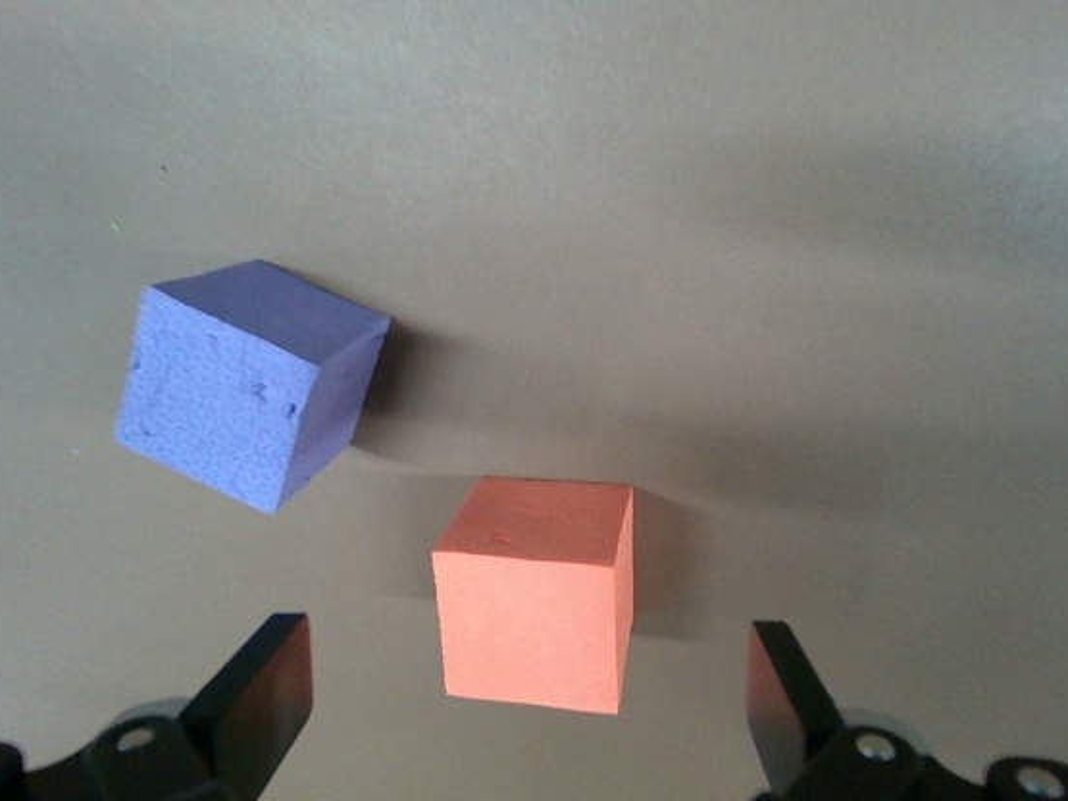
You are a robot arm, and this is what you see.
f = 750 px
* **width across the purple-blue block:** 8.2 centimetres
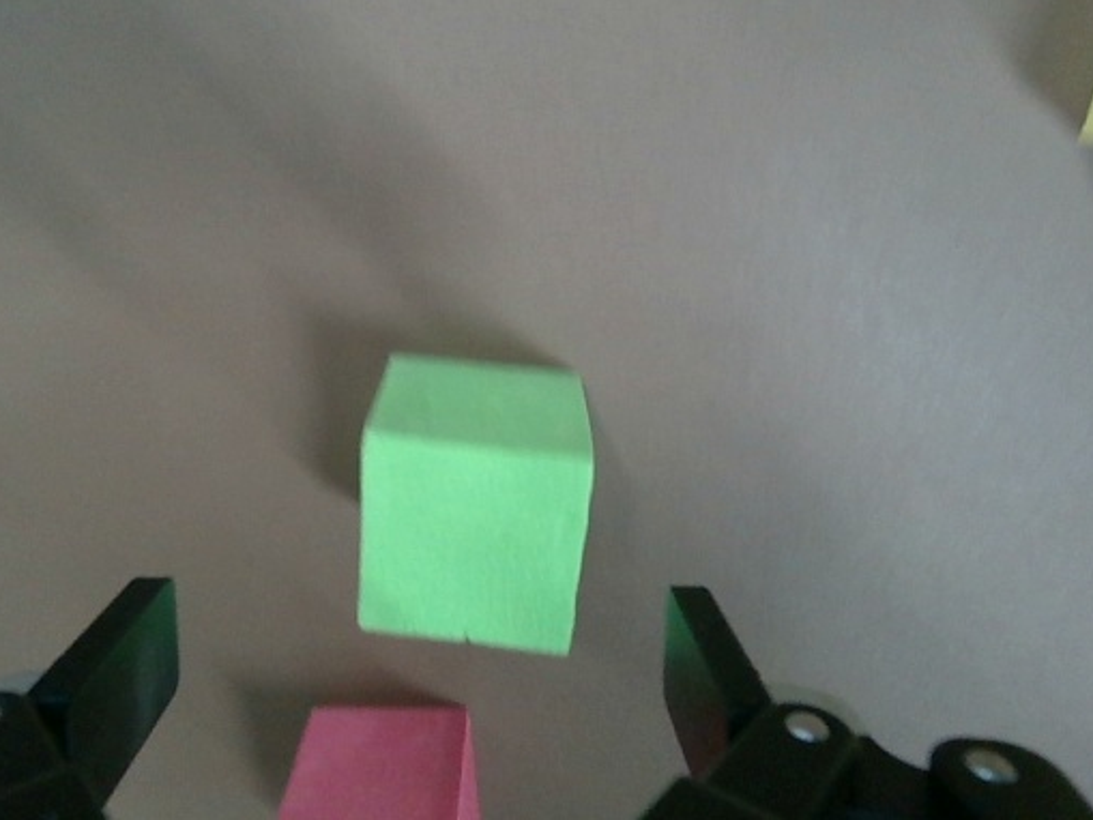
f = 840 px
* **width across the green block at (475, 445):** 5.8 centimetres
